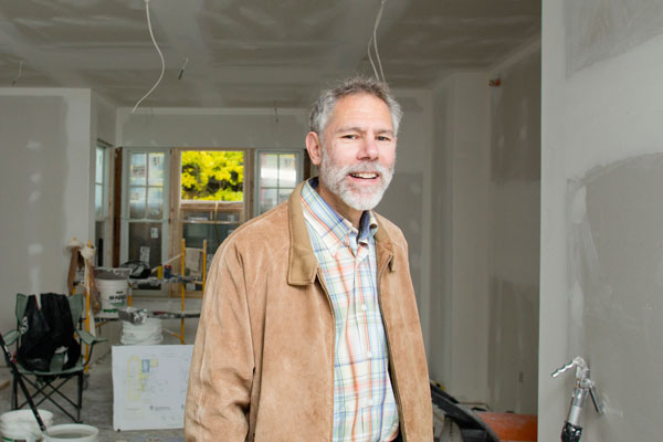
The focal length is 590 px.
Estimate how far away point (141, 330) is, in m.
4.621
